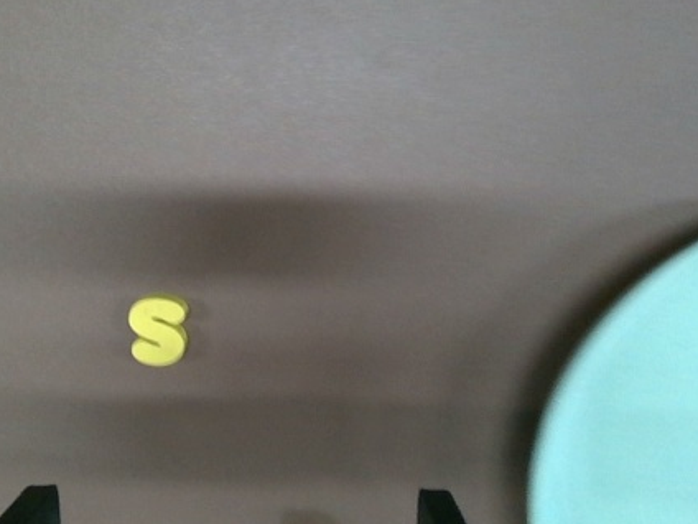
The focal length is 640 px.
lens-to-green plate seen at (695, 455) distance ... 250 millimeters.
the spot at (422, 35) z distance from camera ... 218 millimeters.
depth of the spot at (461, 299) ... 236 millimeters.
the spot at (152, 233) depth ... 222 millimeters.
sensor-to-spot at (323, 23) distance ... 214 millimeters.
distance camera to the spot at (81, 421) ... 232 millimeters.
